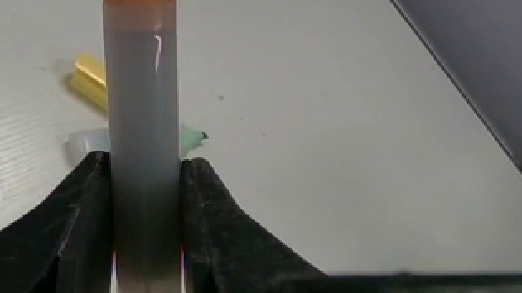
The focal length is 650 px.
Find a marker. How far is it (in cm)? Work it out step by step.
Position in the image: (138, 0)
Edge pixels: (110, 113), (176, 111)
Apparent span = √((176 - 110)² + (113 - 111)²) = 66 px
Actual span ≈ 1.3 cm
Distance = focal length · actual span / apparent span = 650 · 1.3 / 66 = 12.8 cm
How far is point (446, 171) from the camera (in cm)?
59.3
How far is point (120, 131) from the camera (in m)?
0.123
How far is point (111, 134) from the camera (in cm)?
12.5
